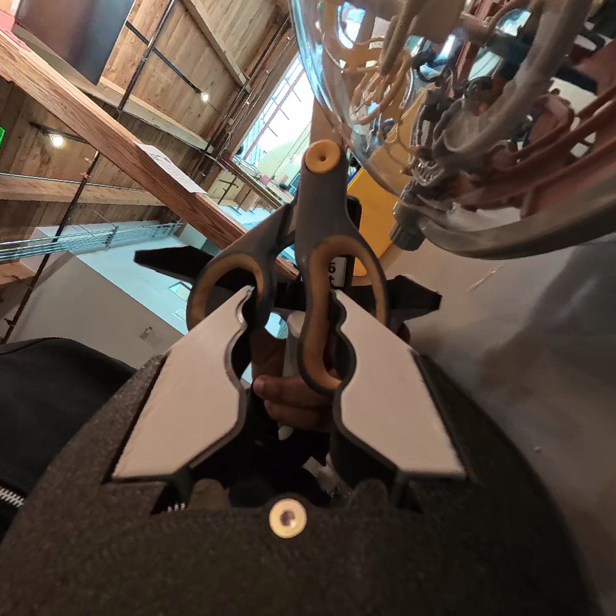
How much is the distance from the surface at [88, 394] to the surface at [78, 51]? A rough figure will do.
2.6 m.
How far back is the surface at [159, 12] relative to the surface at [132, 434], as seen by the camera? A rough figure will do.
3.3 m.
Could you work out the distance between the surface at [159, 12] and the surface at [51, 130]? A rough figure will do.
1.7 m.
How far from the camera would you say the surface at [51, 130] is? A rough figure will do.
3.0 m.
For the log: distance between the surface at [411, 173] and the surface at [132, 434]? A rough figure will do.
0.1 m.
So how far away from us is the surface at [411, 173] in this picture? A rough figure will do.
0.1 m.
